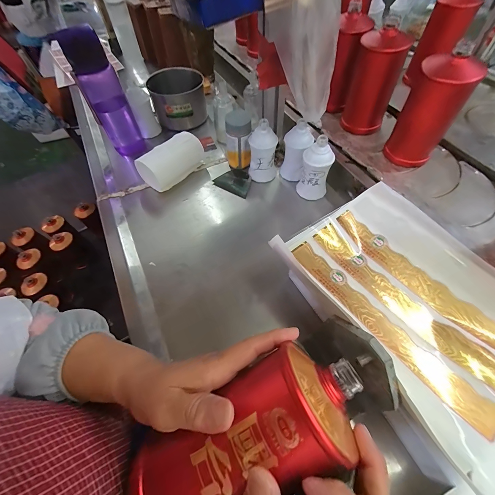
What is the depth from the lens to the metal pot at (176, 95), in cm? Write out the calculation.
Edges: (176, 67), (176, 131)
Real size parallel to the image plane ≈ 16.2 cm
Size in the image = 131 − 67 = 64 px
Focal length ≈ 250 px
Depth = focal length × real size / size in the image = 250 × 16.2 / 64 = 63.3 cm
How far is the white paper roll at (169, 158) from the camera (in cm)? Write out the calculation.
Edges: (143, 180), (200, 141)
Real size parallel to the image plane ≈ 14.8 cm
Size in the image = √((200 − 143)² + (180 − 141)²) = 69 px
Depth = focal length × real size / size in the image = 250 × 14.8 / 69 = 53.6 cm
